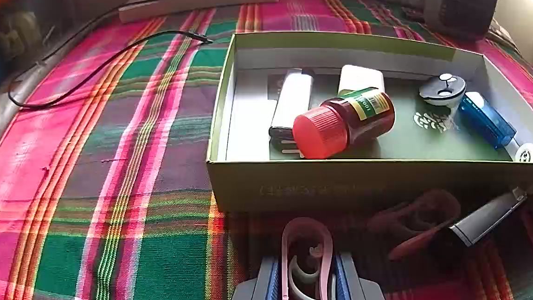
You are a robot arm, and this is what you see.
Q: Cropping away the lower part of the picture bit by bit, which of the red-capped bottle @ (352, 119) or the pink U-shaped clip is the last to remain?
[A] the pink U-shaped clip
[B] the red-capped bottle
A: [B]
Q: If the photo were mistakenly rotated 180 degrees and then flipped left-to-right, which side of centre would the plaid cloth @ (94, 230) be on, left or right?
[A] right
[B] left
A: [B]
